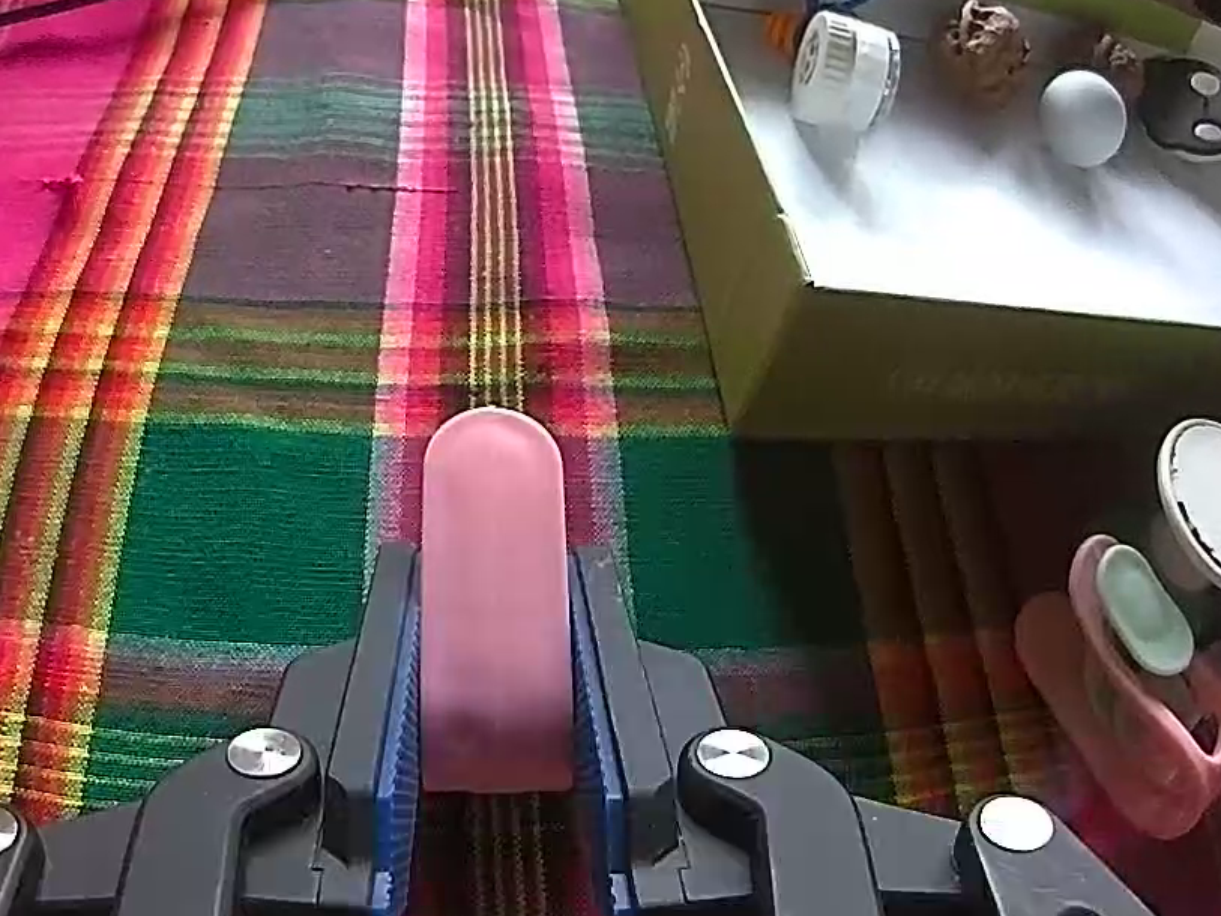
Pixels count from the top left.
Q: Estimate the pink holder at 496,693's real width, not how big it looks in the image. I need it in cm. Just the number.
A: 1.7
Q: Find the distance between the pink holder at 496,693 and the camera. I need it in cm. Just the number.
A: 10.0
